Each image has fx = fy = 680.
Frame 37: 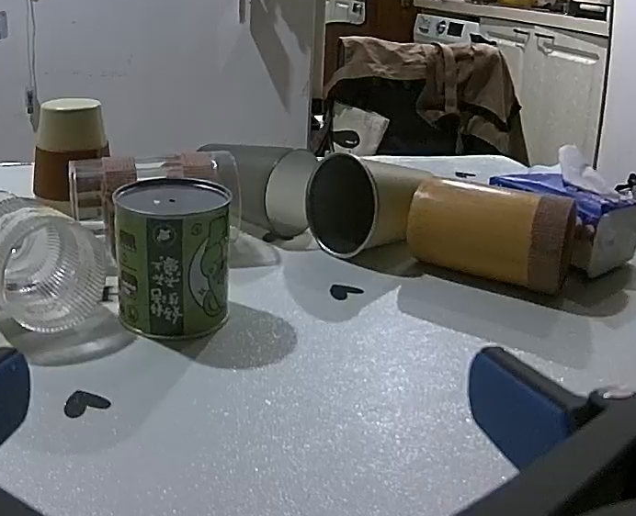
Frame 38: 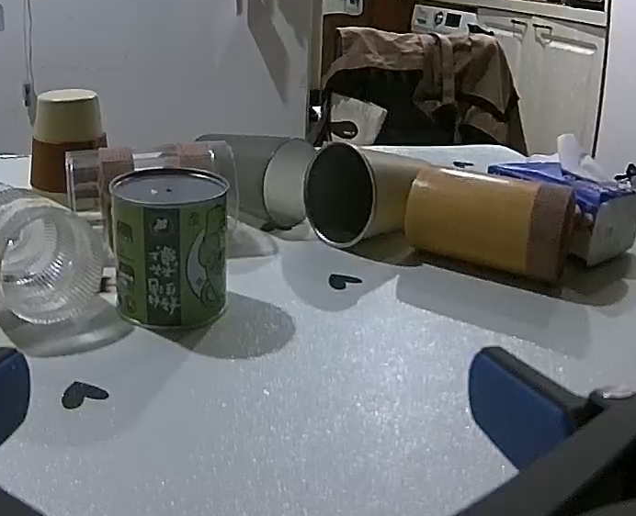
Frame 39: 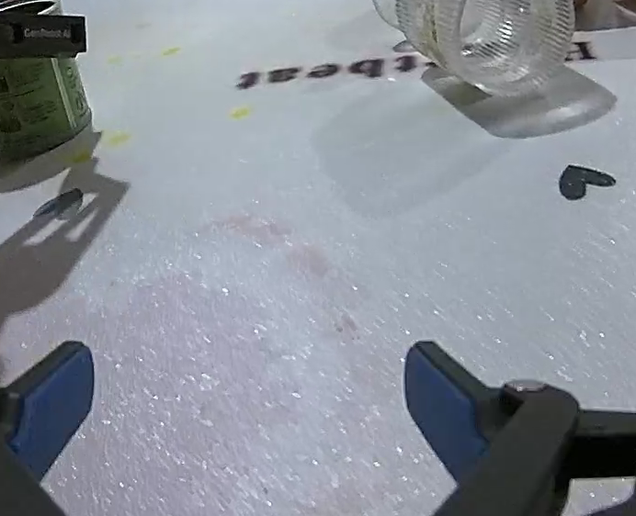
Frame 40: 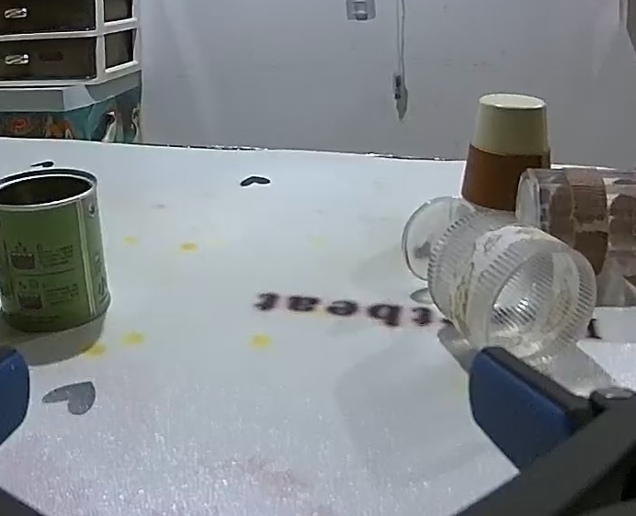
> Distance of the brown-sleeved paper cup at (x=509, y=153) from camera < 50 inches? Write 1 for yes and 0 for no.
1
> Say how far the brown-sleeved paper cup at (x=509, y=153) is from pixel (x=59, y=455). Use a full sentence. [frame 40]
In the real scene, the brown-sleeved paper cup at (x=509, y=153) and pixel (x=59, y=455) are separated by 15.1 inches, point to point.
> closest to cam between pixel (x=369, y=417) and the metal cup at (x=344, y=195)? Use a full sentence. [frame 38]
Of the metal cup at (x=344, y=195) and pixel (x=369, y=417), the one nearer the lens is pixel (x=369, y=417).
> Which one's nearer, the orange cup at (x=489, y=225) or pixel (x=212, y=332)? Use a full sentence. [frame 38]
Checking the orange cup at (x=489, y=225) against pixel (x=212, y=332), the one with less depth is pixel (x=212, y=332).
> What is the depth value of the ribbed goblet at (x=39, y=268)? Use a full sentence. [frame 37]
Relative to the camera, the ribbed goblet at (x=39, y=268) sits at a depth of 15.2 inches.
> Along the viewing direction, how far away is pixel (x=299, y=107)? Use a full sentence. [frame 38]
The z-distance from the camera to pixel (x=299, y=107) is 55.9 inches.
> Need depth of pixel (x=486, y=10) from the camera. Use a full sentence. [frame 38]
Pixel (x=486, y=10) is at a depth of 106.1 inches.
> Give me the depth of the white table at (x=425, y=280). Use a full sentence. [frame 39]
Seen from the camera, the white table at (x=425, y=280) lies at a depth of 9.6 inches.
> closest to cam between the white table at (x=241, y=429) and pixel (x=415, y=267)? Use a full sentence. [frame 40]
Looking at the white table at (x=241, y=429) and pixel (x=415, y=267), the camera sits closer to the white table at (x=241, y=429).
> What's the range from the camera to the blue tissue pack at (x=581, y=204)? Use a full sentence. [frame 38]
The blue tissue pack at (x=581, y=204) is at a depth of 19.9 inches.
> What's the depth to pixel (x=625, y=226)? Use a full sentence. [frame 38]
The range from the camera to pixel (x=625, y=226) is 21.1 inches.
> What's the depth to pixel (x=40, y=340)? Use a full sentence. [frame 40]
From where the picture was taken, pixel (x=40, y=340) is about 15.3 inches away.
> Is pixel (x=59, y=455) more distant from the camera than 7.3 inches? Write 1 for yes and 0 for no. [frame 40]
1
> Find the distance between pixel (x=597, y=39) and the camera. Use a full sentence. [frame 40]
Along the camera's viewing axis, pixel (x=597, y=39) is 46.5 inches out.
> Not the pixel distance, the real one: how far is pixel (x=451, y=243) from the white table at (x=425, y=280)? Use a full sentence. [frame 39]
The distance separating pixel (x=451, y=243) and the white table at (x=425, y=280) is roughly 0.8 inches.
